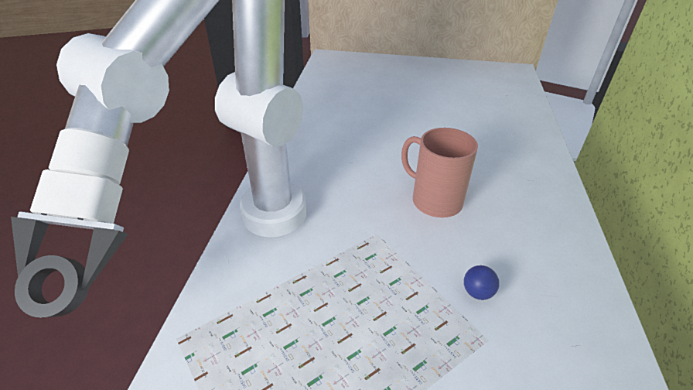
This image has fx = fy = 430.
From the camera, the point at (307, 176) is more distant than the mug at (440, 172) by 0.130 metres.
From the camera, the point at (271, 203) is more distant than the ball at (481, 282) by 0.086 metres.
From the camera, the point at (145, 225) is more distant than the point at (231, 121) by 1.178 metres.
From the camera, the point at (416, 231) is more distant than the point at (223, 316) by 0.112 metres.
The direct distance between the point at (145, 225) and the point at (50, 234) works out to 0.351 metres.
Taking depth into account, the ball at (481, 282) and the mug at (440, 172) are 0.165 metres apart.
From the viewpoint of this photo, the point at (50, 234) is 1.656 metres away.
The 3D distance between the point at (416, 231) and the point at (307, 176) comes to 0.215 metres.
